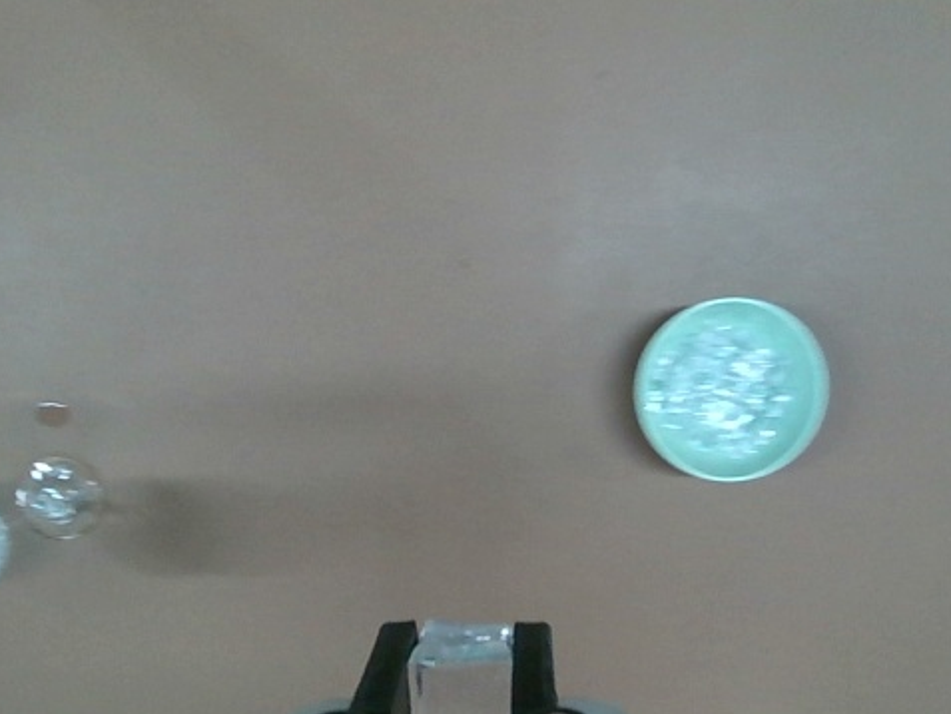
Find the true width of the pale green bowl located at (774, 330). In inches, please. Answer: 5.5 in
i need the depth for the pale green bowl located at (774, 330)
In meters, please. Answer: 0.573 m
